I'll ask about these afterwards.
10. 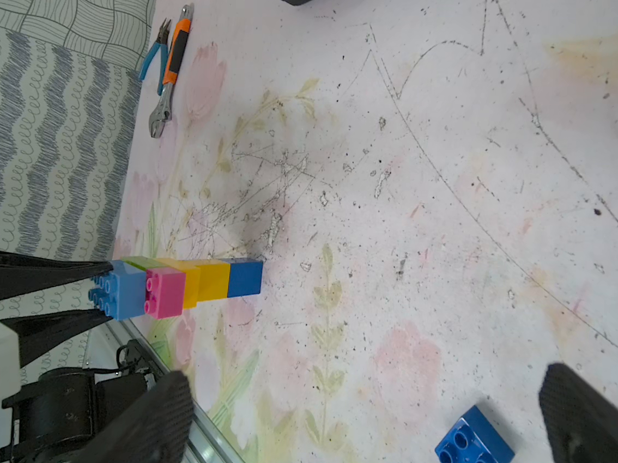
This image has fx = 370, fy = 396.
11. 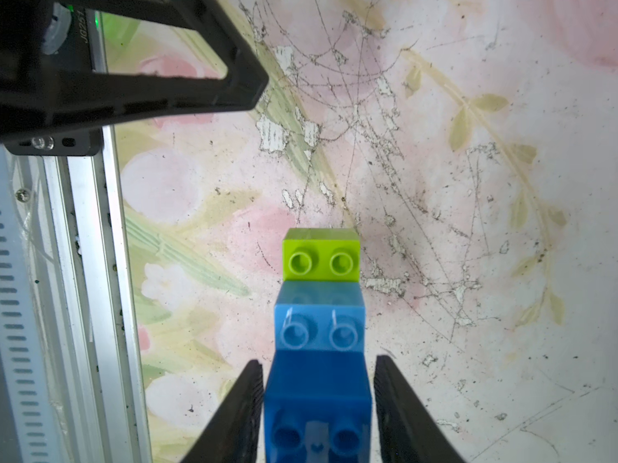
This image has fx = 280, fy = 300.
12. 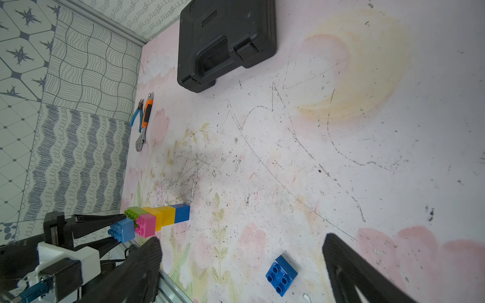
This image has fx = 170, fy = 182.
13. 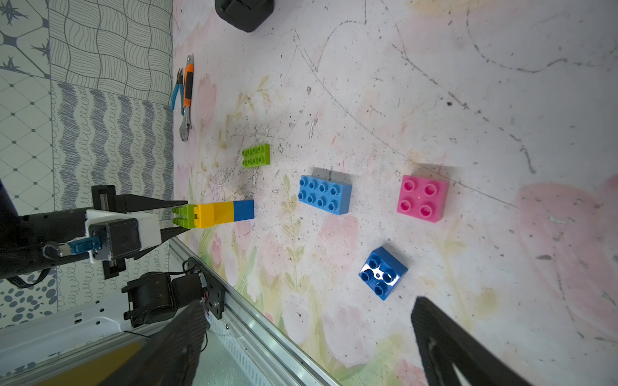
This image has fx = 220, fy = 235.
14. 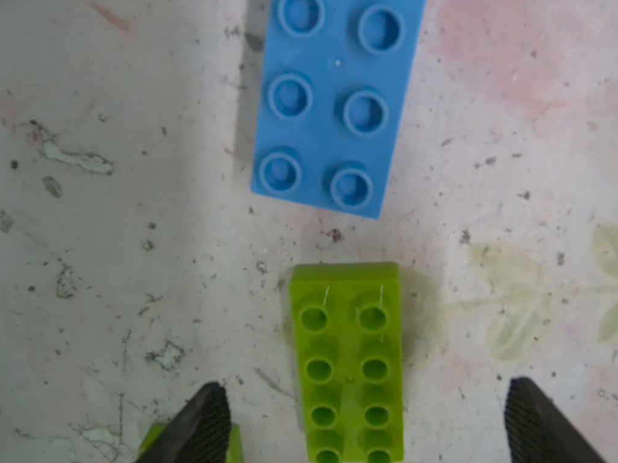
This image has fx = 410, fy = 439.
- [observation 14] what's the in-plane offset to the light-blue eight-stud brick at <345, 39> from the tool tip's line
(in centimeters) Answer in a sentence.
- To aim the arm at the light-blue eight-stud brick at <345, 39>, jog it 0.5 centimetres to the left and 7.3 centimetres up.
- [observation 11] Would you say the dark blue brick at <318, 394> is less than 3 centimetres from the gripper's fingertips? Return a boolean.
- True
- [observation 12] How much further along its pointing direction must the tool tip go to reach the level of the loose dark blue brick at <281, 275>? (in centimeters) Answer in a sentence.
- Moving straight along its axis, the tool tip reaches the level of the loose dark blue brick at <281, 275> after 7.8 centimetres.
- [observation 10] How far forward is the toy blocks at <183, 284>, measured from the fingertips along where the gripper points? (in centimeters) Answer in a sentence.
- Looking down the gripper's axis, the fingertips are behind the toy blocks at <183, 284> by 17.2 centimetres.
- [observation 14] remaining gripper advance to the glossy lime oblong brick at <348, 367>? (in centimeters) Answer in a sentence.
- The approach depth from the fingertips to the glossy lime oblong brick at <348, 367> is about 2.2 centimetres.
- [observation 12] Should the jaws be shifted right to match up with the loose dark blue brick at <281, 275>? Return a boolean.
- True
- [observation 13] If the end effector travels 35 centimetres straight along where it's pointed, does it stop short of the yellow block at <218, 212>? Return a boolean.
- False
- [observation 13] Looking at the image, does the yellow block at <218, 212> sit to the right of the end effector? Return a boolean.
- False
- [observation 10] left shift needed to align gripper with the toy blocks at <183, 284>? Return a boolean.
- True
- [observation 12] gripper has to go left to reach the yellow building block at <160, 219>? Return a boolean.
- True
